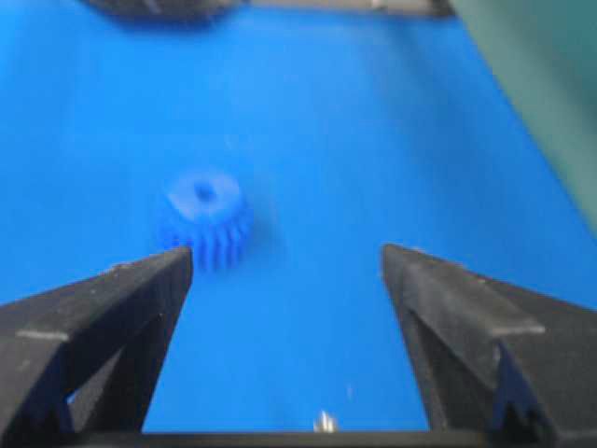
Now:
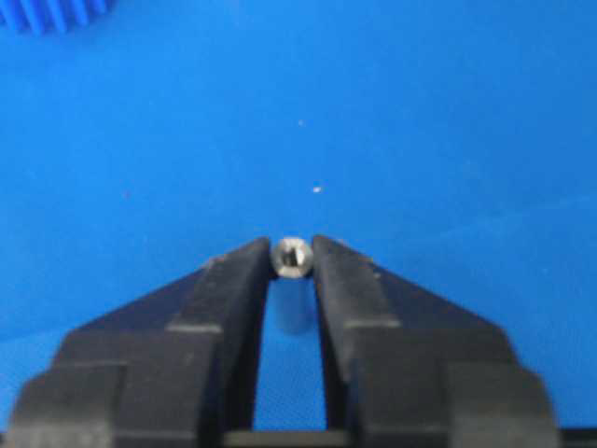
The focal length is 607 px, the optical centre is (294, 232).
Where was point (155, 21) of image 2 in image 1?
[303, 269]
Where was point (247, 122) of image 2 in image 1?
[352, 346]
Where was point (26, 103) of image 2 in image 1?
[221, 308]
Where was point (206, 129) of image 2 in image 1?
[326, 345]
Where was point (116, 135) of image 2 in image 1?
[271, 339]
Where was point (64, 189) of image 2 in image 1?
[236, 367]
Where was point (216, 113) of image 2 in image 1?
[334, 336]
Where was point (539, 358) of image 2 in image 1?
out of view
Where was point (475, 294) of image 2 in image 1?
out of view
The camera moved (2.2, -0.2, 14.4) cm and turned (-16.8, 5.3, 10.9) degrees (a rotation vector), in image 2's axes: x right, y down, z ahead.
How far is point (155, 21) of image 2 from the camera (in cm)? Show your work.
Same point in image 1: (303, 269)
Lens distortion: small
With the camera's turn undone = (303, 269) rotated by (16.8, -5.3, -10.9) degrees = (236, 92)
Shift in x = 236 - 155 = 81 px
Pixels from centre = 236 - 294 = -58 px
Depth = (focal length * move right - pixels from centre * move ahead) / shift = (607 * 2.2 - (-58) * 14.4) / 81 = (1335.4 - (-835.2)) / 81 = 2170.6 / 81 = 26.8 cm
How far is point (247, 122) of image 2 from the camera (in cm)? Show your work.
Same point in image 1: (352, 346)
Lens distortion: small
With the camera's turn undone = (352, 346) rotated by (16.8, -5.3, -10.9) degrees = (299, 160)
Shift in x = 299 - 247 = 52 px
Pixels from centre = 299 - 294 = 5 px
Depth = (focal length * move right - pixels from centre * move ahead) / shift = (607 * 2.2 - 5 * 14.4) / 52 = (1335.4 - 72) / 52 = 1263.4 / 52 = 24.3 cm
